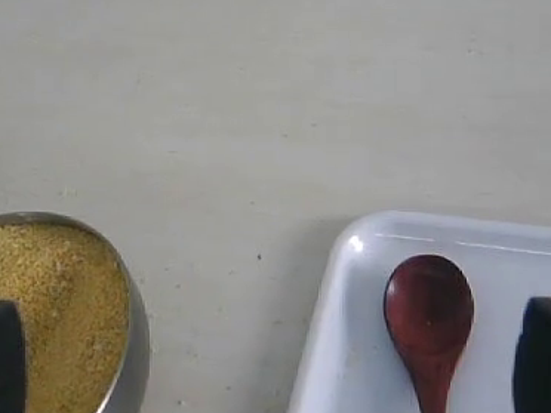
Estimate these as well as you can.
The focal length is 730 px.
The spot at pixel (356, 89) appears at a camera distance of 18.8 inches.
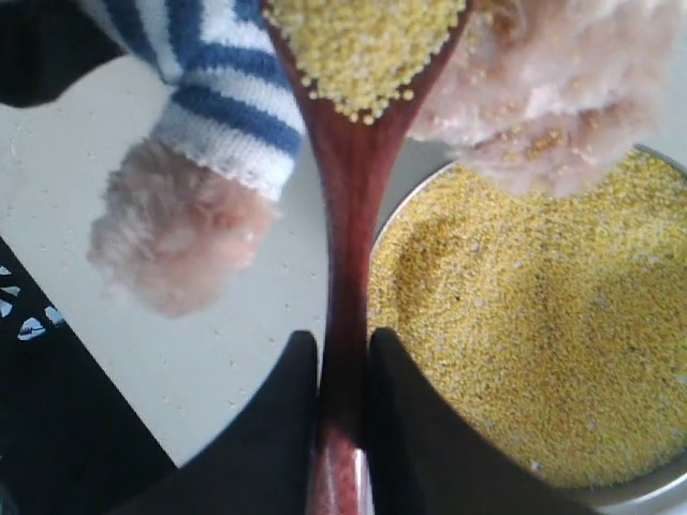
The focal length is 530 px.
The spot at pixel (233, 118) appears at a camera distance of 5.7 inches.
